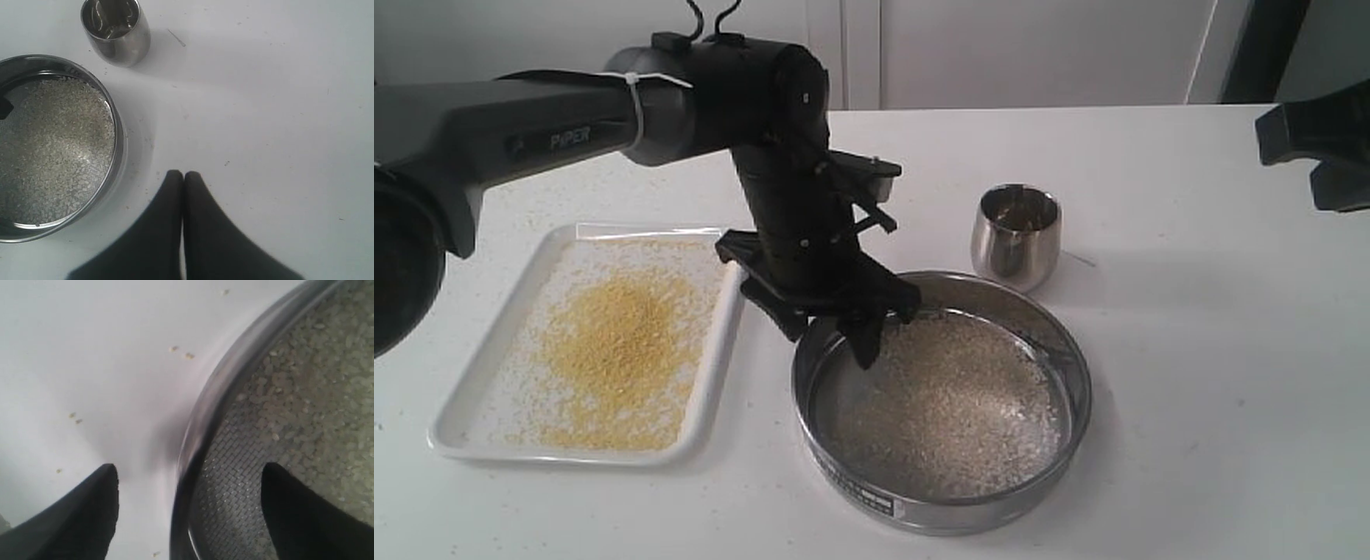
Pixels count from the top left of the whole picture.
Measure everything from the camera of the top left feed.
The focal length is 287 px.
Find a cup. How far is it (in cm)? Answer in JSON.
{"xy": [113, 26], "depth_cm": 40.5}
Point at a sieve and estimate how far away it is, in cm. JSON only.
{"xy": [119, 146], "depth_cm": 35.8}
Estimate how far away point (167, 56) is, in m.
0.422
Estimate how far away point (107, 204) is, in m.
0.365
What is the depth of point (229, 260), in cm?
6.3
